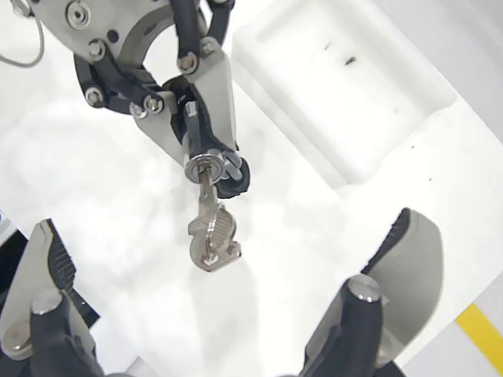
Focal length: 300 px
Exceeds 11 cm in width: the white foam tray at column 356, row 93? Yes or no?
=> yes
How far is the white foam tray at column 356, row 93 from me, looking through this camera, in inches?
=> roughly 15.8 in
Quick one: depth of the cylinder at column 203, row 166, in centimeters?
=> roughly 15.2 cm
